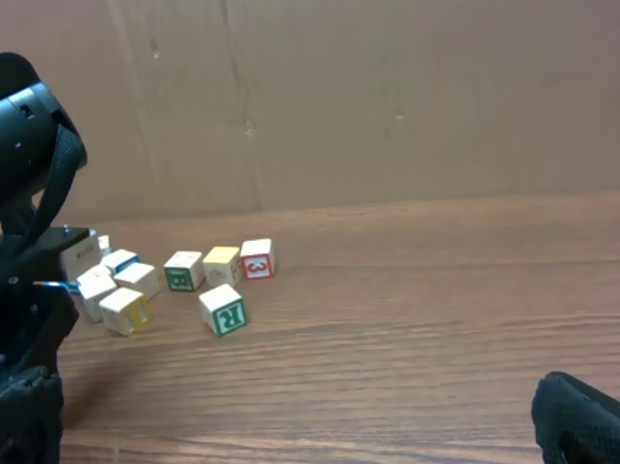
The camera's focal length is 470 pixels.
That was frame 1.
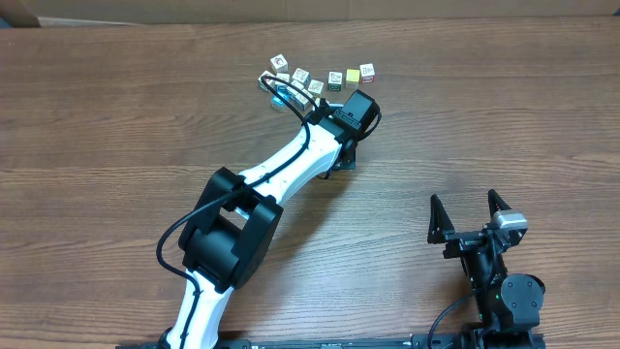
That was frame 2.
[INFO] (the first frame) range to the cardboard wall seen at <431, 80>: 21.3 in.
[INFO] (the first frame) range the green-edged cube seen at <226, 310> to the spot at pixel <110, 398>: 4.3 in.
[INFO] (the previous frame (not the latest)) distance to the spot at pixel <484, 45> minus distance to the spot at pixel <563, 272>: 3.3 in.
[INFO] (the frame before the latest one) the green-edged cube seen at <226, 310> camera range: 16.1 in.
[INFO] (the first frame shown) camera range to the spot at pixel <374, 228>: 22.0 in.
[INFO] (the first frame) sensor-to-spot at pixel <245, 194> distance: 25.2 in.
